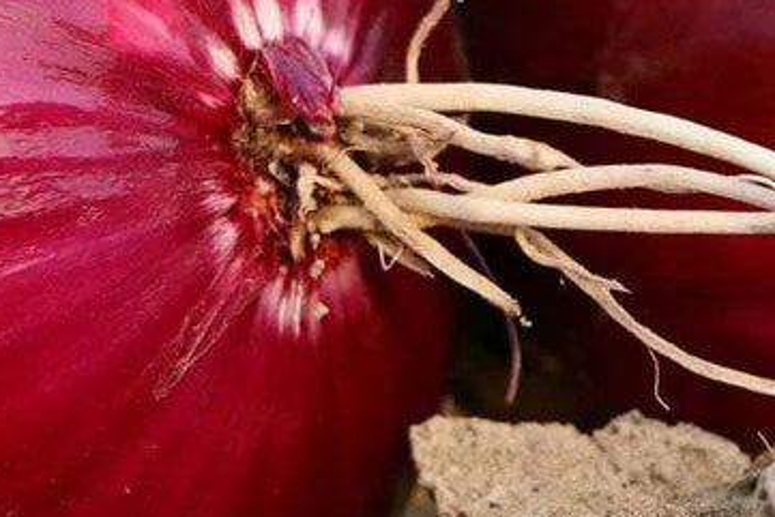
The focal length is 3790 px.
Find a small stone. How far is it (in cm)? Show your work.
Location: (580, 500)
Opposite edges: (426, 483), (726, 513)
Size in pixels = √((726 − 426)² + (513 − 483)²) = 301 px
True size ≈ 2.3 cm
Distance from the camera = focal length × true size ÷ size in pixels = 3790 × 2.3 ÷ 301 = 29.0 cm
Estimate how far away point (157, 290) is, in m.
0.271
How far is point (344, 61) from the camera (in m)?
0.286
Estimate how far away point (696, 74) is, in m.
0.303
